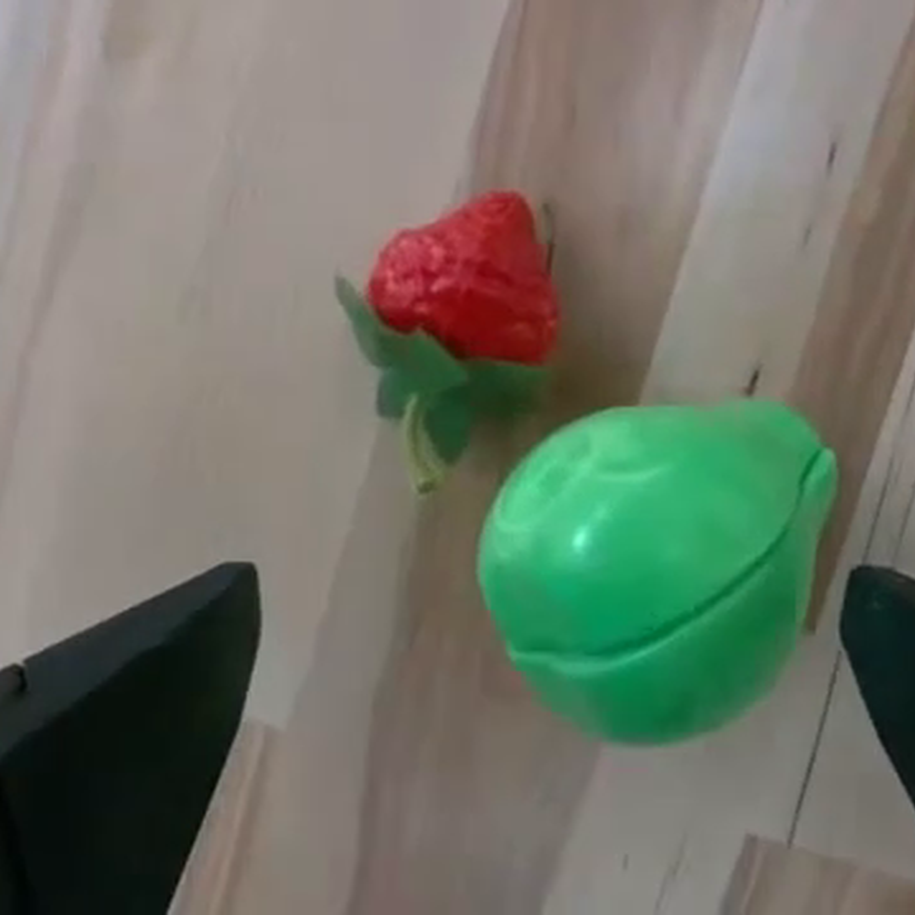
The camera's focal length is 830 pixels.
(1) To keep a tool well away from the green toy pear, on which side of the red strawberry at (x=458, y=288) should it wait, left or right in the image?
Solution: left
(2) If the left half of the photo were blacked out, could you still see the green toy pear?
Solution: yes
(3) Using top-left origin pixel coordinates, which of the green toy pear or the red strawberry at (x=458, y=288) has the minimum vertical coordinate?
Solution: the red strawberry
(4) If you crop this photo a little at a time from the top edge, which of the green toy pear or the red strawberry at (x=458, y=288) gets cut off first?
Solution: the red strawberry
